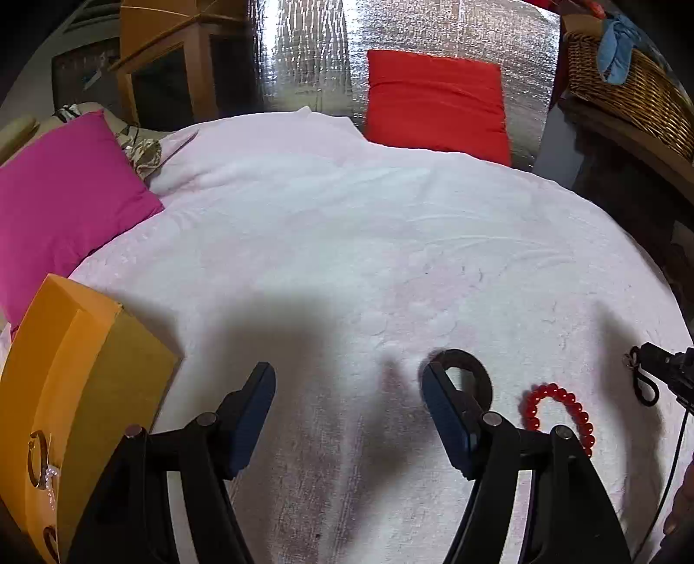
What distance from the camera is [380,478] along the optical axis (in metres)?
0.114

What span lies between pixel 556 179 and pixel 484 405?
42.54 inches

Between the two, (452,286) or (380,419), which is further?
(452,286)

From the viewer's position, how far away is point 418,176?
1.181ft

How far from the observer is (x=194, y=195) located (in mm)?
383

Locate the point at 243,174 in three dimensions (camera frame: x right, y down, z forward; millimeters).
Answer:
(-178, -211, 399)

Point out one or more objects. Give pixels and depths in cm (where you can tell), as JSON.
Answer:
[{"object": "wicker basket", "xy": [629, 87]}, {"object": "white textured blanket", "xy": [347, 243], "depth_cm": 24.1}, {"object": "pink cushion", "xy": [65, 200]}, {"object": "yellow box", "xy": [78, 369]}, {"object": "wooden cabinet", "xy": [173, 65]}, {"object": "red bead bracelet", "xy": [559, 408]}]

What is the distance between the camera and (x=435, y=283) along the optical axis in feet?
0.668

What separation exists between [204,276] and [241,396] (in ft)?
0.570

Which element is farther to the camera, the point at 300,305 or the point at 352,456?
the point at 300,305

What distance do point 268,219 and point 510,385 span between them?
0.280 meters

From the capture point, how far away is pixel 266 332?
18.0cm

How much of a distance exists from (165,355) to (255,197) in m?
0.261

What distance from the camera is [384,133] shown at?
56.0cm

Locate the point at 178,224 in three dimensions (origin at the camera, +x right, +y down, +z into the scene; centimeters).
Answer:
(-22.6, -9.8, 29.8)

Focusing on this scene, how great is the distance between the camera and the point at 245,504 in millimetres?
102

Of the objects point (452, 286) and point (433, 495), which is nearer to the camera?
point (433, 495)

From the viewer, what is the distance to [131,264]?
0.243 metres
